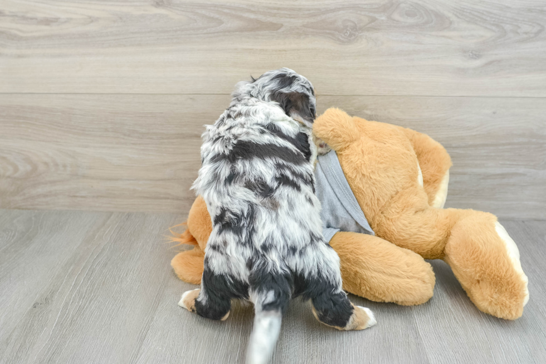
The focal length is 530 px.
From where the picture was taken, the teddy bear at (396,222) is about 59.1 centimetres away.
